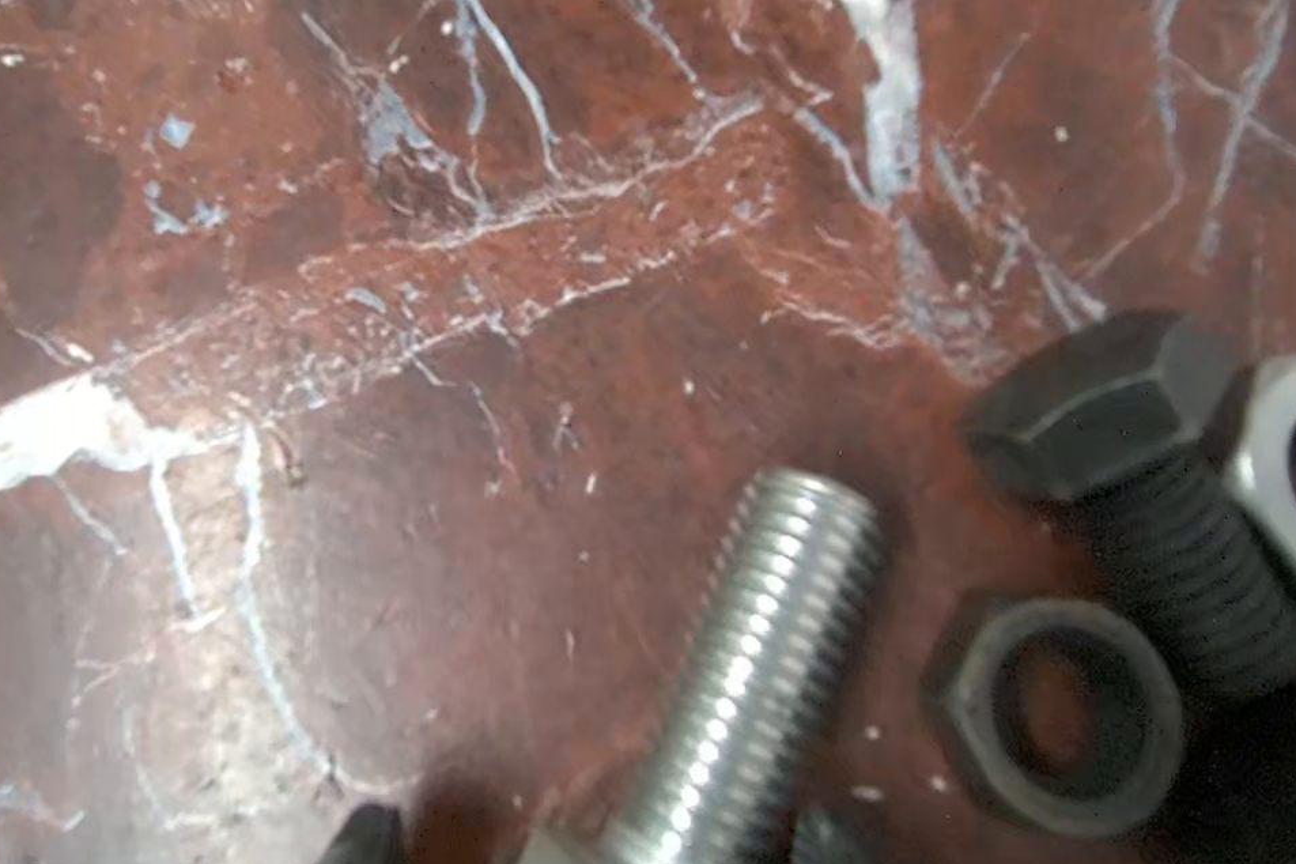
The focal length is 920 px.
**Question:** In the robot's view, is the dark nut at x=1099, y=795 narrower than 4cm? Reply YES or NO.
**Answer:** YES

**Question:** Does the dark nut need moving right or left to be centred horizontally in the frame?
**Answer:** left

